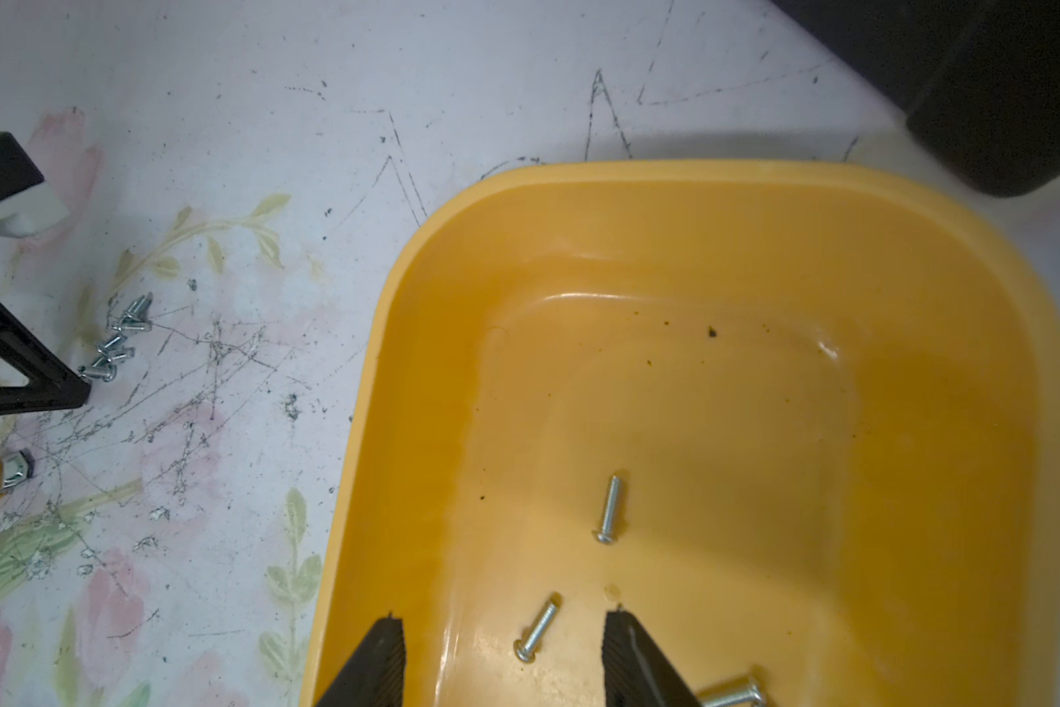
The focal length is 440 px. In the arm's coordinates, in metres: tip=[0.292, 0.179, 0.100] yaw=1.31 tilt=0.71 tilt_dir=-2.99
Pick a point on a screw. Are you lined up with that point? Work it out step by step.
Screw: at (525, 646)
Where the gripper would land if it went straight down: (570, 564)
Error right in the image: about -0.018 m
Error up in the image: about -0.030 m
Image right, in the arm's axes = (cos(yaw), sin(yaw)) = (cos(1.31), sin(1.31)) = (0.258, 0.966)
Image up, in the arm's axes = (-sin(yaw), cos(yaw)) = (-0.966, 0.258)
Move = error right * image right + error up * image up = -0.018 * (0.258, 0.966) + (-0.030) * (-0.966, 0.258) = (0.024, -0.025) m
New position = tip + move = (0.292, 0.179) + (0.024, -0.025) = (0.316, 0.154) m
Distance to move = sqrt(0.024^2 + (-0.025)^2) = 0.035 m
Lined up (within 0.02 m)? 0.035 >= 0.02, so no
